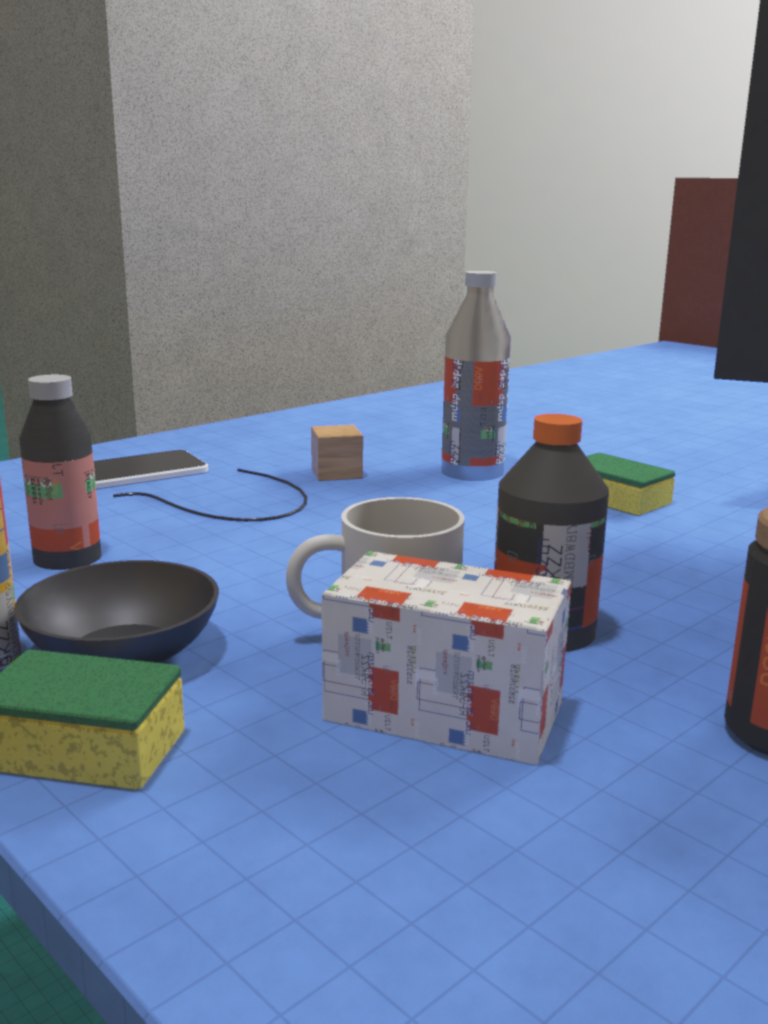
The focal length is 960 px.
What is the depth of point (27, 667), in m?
0.505
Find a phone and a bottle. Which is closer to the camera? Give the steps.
Phone: at (146, 468), depth ~ 97.0 cm
Bottle: at (59, 478), depth ~ 71.3 cm
Comparison: 71.3 < 97.0
Closer: bottle
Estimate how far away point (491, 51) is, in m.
2.968
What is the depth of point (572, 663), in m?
0.601
